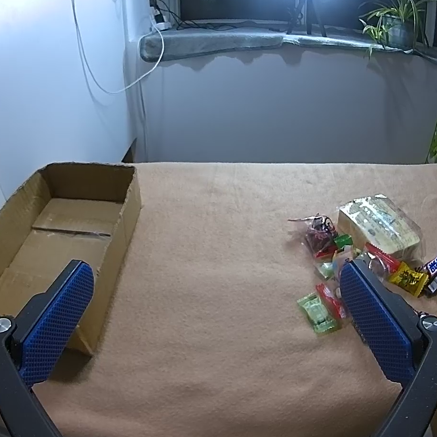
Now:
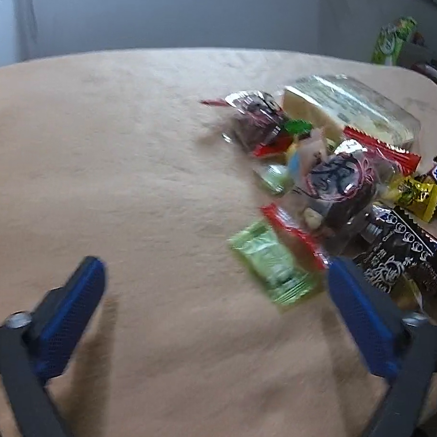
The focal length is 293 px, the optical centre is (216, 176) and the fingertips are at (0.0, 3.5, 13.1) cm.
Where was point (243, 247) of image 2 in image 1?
[304, 304]
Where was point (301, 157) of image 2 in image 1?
[338, 261]
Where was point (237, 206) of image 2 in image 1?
[304, 284]
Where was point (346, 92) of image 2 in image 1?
[378, 212]
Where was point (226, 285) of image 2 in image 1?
[294, 322]
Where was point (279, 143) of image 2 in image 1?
[329, 250]
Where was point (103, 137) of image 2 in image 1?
[228, 239]
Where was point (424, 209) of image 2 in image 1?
[415, 289]
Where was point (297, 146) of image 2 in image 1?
[337, 254]
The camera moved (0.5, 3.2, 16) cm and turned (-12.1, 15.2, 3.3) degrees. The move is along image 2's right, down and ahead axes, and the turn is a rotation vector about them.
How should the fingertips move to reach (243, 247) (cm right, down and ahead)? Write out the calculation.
In image 1: (304, 304)
Lens distortion: too large to triangulate
Estimated depth ≈ 14.7 cm
Right of the camera = (x − centre x) × depth / focal length = (243 − 216) × 14.7 / 293 = 1.4 cm
Down from the camera = (y − centre y) × depth / focal length = (247 − 176) × 14.7 / 293 = 3.6 cm
Offset = (right, down, depth) − fingertips = (1.4, 3.6, 14.7) − (0.0, 3.5, 13.1) = (1.4, 0.1, 1.6) cm
Between the fingers? no
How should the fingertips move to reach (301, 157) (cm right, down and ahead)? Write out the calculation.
In image 1: (338, 261)
Lens distortion: too large to triangulate
Estimated depth ≈ 16.2 cm
Right of the camera ≈ 4.9 cm
Down from the camera ≈ -1.1 cm
Offset = (right, down, depth) − fingertips = (4.9, -1.1, 16.2) − (0.0, 3.5, 13.1) = (4.9, -4.6, 3.1) cm
Between the fingers? no
